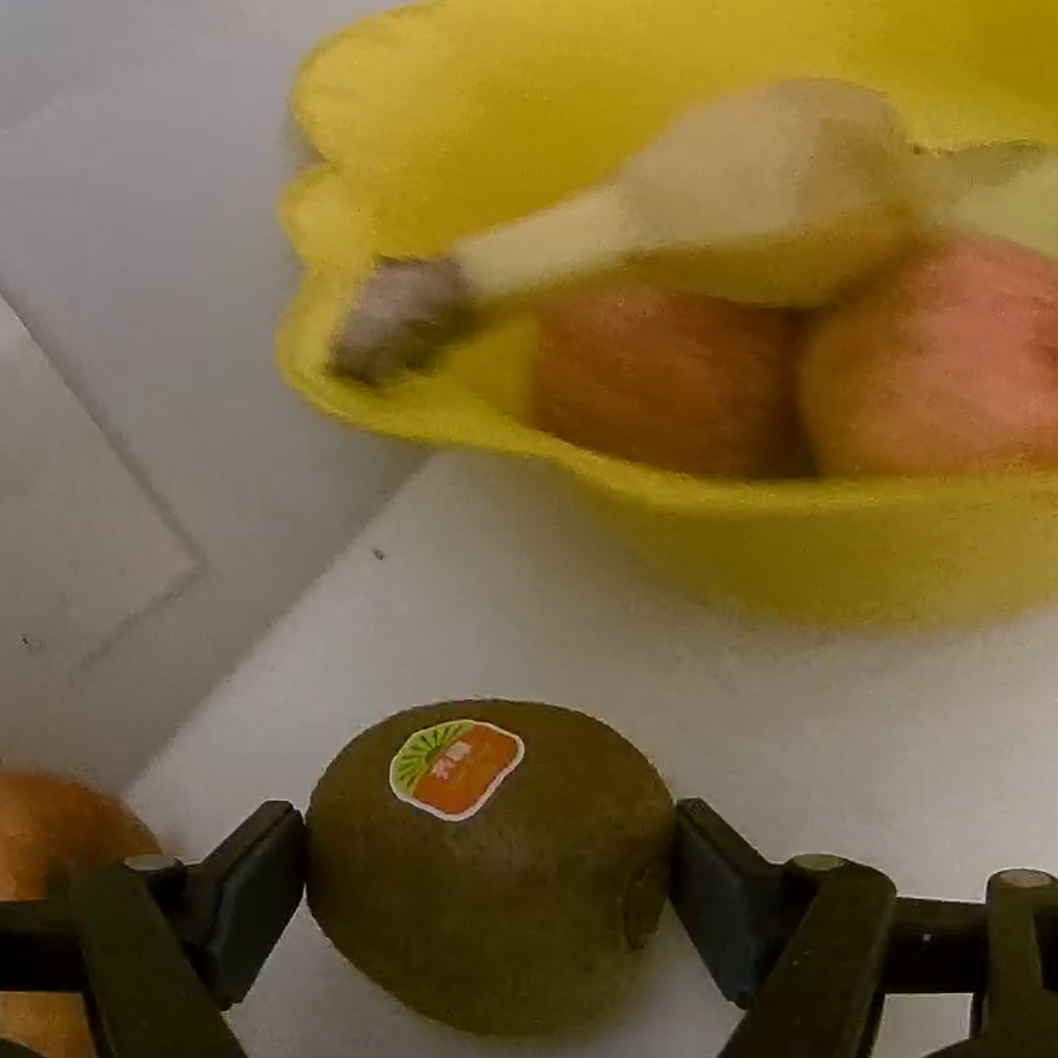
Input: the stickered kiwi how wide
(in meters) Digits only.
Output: 0.051
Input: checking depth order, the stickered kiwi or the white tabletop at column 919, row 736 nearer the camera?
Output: stickered kiwi
